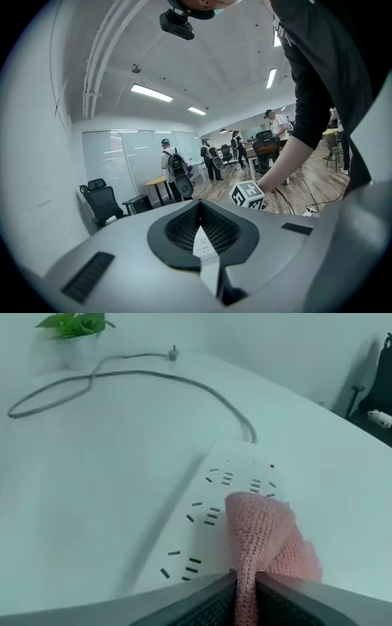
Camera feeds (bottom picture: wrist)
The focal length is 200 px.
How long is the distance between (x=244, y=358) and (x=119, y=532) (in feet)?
3.094

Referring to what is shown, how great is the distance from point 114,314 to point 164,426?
0.545 metres

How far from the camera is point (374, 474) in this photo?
22.2 cm

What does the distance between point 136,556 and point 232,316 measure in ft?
2.977

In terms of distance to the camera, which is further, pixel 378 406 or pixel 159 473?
pixel 378 406

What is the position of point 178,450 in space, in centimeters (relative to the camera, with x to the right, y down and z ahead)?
(-2.3, -2.3, 26.0)

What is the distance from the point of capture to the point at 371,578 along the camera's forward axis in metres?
0.123

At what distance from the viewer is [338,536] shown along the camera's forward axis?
160 mm

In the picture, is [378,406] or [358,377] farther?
[358,377]

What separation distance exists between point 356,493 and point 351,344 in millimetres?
1675

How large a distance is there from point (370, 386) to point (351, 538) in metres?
2.563

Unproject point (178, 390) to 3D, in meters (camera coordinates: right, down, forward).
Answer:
(-0.042, -0.162, 0.415)

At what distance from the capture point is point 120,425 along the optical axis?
0.309 metres

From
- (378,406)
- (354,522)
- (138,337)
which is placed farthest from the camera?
(378,406)

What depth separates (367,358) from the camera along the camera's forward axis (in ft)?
4.349

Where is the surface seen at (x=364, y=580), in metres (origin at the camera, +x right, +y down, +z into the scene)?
(0.143, 0.102, 0.123)

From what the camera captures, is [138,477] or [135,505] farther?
[138,477]

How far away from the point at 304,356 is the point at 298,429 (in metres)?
1.048

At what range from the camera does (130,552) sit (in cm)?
16.2

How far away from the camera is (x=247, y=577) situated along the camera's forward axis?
0.316 ft

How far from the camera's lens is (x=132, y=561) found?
15.6cm

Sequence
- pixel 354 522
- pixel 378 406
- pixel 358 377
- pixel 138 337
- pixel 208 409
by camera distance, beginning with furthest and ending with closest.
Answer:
pixel 358 377
pixel 378 406
pixel 138 337
pixel 208 409
pixel 354 522

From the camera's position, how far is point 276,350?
2.978 ft
